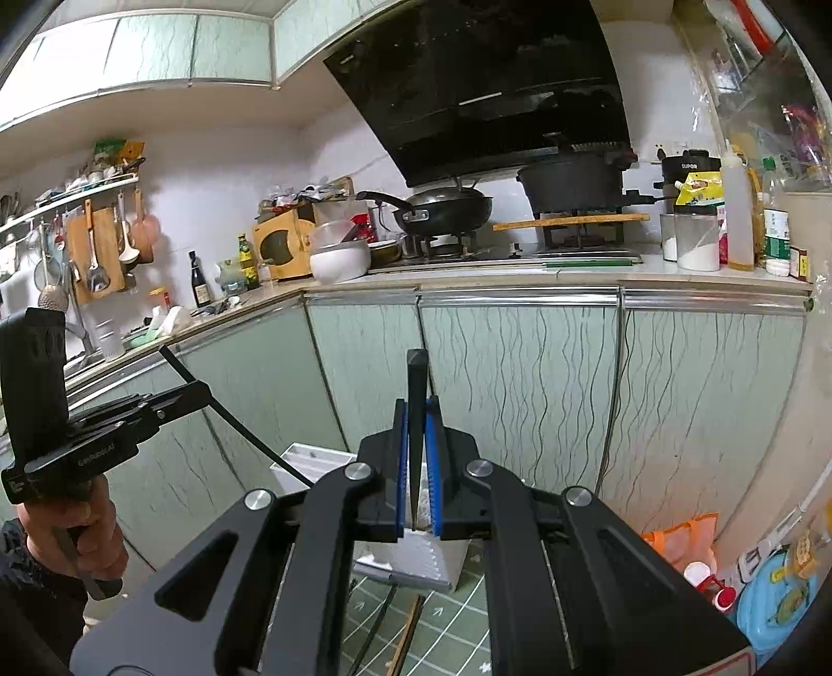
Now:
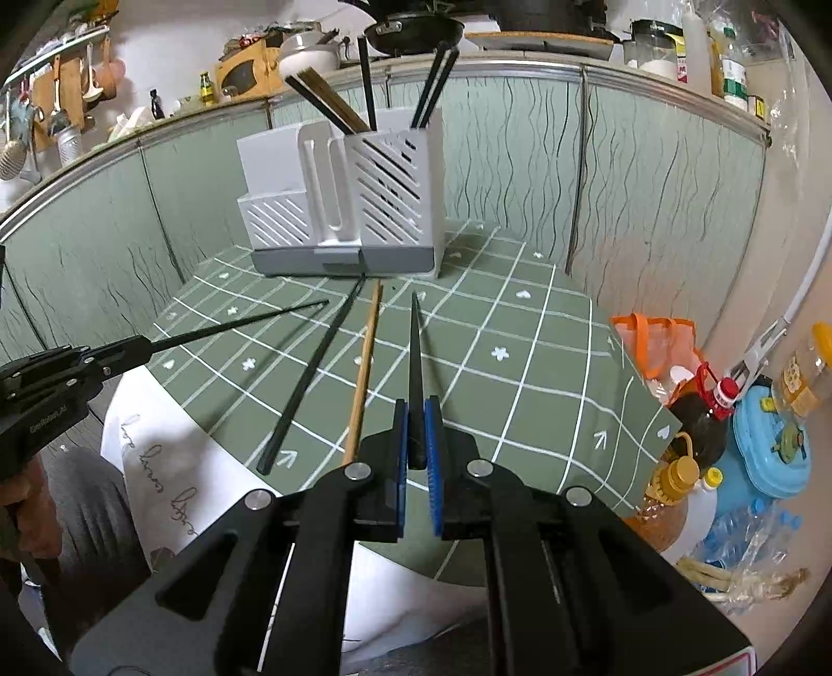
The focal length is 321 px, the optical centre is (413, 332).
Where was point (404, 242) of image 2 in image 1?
[427, 575]
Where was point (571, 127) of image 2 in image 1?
[606, 358]
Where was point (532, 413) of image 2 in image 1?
out of view
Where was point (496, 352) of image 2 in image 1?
[485, 665]
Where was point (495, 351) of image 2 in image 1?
[484, 664]
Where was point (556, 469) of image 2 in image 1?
out of view
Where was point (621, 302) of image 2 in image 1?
[650, 504]
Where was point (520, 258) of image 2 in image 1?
hidden
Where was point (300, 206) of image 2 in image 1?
hidden
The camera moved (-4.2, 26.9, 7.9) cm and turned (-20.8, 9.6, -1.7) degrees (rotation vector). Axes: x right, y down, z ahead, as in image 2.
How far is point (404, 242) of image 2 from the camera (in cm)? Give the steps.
In image 1: (427, 575)
Lens distortion: too large to triangulate
Depth: about 32.5 cm
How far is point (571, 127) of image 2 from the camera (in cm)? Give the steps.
In image 1: (606, 358)
Lens distortion: too large to triangulate
Depth: about 48.7 cm
